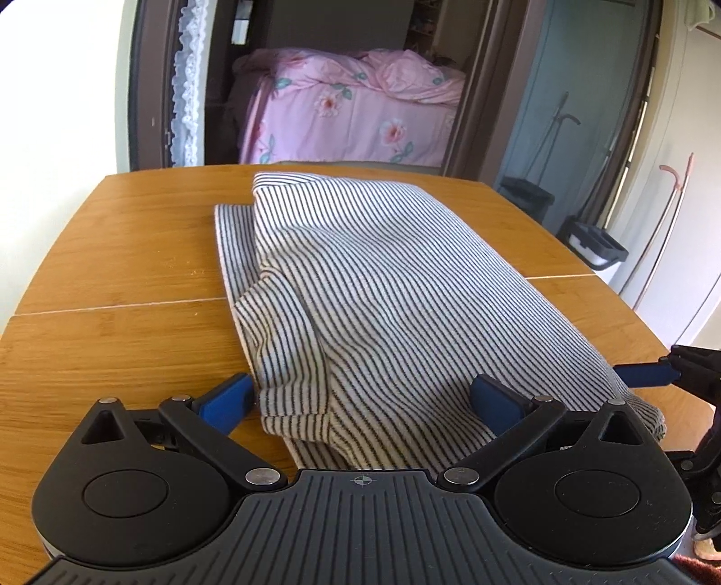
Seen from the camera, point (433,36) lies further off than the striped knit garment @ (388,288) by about 231 cm.
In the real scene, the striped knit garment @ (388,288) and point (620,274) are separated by 134 cm, point to point.
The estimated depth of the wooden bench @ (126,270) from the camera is 22 cm.
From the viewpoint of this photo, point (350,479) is 6 cm away.
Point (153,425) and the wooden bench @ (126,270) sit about 19 cm from each other.
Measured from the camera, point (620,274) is 106 cm away.
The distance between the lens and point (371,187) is 27 cm.
